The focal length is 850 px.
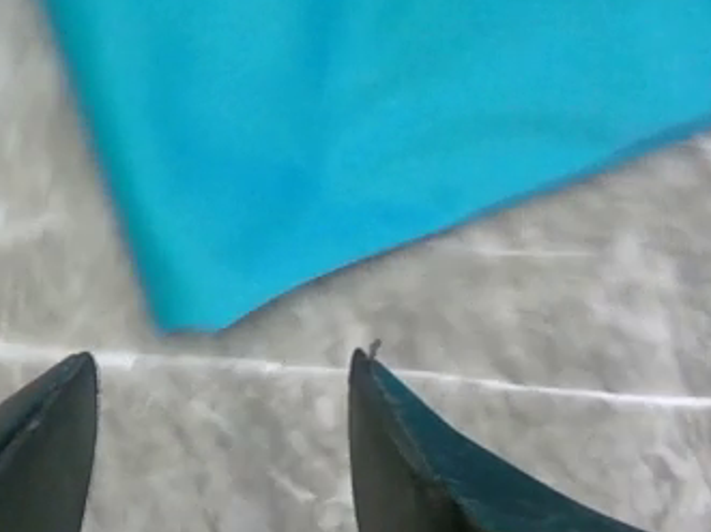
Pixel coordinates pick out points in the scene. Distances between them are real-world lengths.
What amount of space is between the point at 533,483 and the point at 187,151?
0.166m

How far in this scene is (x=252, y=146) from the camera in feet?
0.785

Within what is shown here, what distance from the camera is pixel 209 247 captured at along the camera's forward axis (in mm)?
236

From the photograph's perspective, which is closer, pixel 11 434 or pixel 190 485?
pixel 11 434

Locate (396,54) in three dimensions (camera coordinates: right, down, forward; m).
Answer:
(0.011, -0.061, 0.248)

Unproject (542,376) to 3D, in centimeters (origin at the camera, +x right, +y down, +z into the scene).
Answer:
(5.6, 3.4, 26.6)

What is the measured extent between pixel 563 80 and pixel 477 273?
0.204 ft

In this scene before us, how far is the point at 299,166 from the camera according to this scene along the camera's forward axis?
0.243 meters

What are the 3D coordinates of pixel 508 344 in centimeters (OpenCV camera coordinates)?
(4.5, 2.4, 26.3)

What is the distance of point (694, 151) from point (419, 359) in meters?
0.107

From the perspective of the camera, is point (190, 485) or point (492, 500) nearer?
point (492, 500)

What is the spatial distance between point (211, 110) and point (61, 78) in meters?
0.044

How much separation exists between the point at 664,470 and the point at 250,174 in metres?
0.159

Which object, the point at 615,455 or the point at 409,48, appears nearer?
the point at 409,48

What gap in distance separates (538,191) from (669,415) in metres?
0.082

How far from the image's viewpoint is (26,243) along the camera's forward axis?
23.0 cm

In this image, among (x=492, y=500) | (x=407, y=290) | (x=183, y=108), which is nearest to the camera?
(x=492, y=500)

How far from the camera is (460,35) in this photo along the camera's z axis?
0.826 ft

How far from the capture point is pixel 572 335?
0.879 ft

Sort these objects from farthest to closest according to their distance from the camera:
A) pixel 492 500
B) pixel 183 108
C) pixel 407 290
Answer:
1. pixel 407 290
2. pixel 183 108
3. pixel 492 500

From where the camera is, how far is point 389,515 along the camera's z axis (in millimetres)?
104

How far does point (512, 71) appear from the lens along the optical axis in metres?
0.255

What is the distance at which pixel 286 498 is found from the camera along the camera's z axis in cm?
25.0
